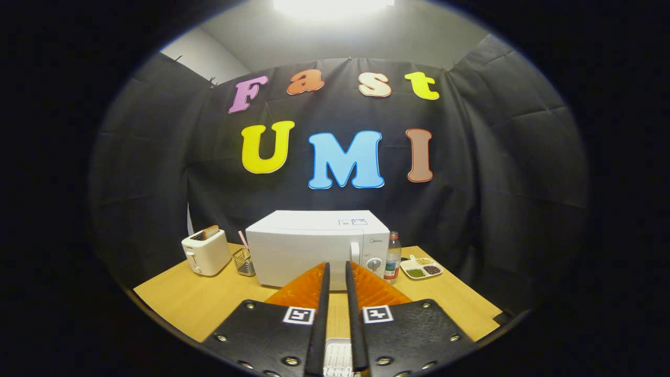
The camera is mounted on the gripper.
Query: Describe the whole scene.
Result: A two-jawed gripper with orange inner parts points toward a wooden table holding a white microwave, a toaster, a bottle and a divided dish of food. Behind the table hangs a black cloth with large colourful letters on it. A bright light shines from the ceiling.
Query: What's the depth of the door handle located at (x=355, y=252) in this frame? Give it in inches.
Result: 16.2 in
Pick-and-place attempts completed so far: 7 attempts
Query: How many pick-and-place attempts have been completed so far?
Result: 7 attempts
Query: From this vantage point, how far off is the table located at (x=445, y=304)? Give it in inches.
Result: 12.8 in
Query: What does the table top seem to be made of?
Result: Light-coloured wood
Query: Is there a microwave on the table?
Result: Yes, there is a white microwave on the table.
